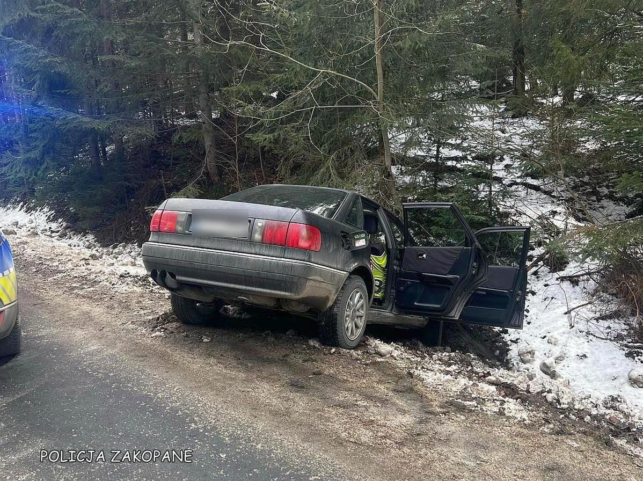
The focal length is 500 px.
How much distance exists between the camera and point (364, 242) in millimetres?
5082

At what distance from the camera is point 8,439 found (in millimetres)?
3080

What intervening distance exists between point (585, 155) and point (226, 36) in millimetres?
8258

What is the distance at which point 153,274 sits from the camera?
15.4 ft

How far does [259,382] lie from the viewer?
4.05 m

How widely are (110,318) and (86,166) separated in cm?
810

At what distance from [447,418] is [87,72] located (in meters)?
11.4

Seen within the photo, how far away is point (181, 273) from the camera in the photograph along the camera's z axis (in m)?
4.52

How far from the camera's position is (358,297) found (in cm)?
495

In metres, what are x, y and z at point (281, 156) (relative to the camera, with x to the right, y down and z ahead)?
(-0.95, -2.00, 11.93)

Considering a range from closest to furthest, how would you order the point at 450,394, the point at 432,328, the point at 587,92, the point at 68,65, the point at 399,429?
the point at 399,429
the point at 450,394
the point at 432,328
the point at 587,92
the point at 68,65

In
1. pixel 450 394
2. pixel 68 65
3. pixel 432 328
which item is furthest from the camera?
pixel 68 65

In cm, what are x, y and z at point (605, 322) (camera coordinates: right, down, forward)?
(367, 106, 647)

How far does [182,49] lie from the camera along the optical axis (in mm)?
11719

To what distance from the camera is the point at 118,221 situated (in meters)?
12.0

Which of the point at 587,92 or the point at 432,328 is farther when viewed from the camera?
the point at 587,92

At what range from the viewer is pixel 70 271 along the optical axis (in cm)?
800

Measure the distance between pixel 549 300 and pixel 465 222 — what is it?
112 inches

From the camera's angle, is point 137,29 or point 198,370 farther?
point 137,29

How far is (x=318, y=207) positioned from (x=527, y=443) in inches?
103

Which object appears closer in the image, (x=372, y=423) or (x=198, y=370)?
(x=372, y=423)

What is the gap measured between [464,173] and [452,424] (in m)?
6.42

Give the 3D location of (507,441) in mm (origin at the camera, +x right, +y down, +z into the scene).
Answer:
(1255, 1353, 3381)
